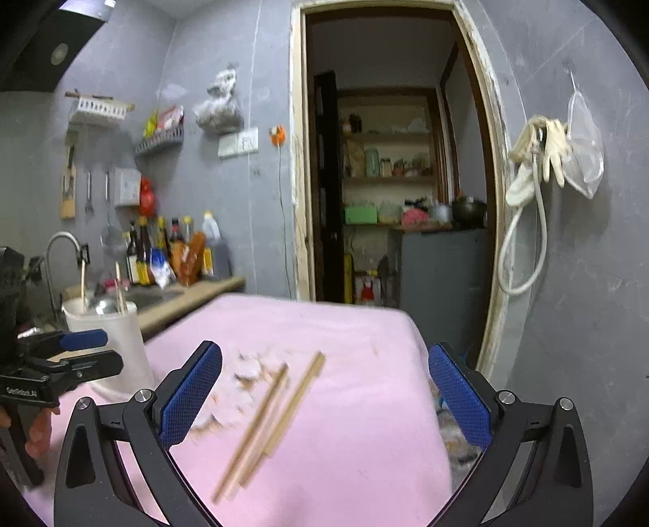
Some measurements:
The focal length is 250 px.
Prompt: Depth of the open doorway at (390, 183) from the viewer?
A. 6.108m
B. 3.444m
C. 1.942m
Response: C. 1.942m

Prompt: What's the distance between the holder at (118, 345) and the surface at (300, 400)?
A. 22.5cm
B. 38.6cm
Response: A. 22.5cm

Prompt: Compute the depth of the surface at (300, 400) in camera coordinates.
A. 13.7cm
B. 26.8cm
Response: B. 26.8cm

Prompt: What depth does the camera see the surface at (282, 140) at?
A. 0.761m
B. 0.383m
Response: A. 0.761m

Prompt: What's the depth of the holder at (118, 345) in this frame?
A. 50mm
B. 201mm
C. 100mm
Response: B. 201mm

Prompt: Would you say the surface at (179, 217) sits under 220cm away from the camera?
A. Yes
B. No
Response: A. Yes

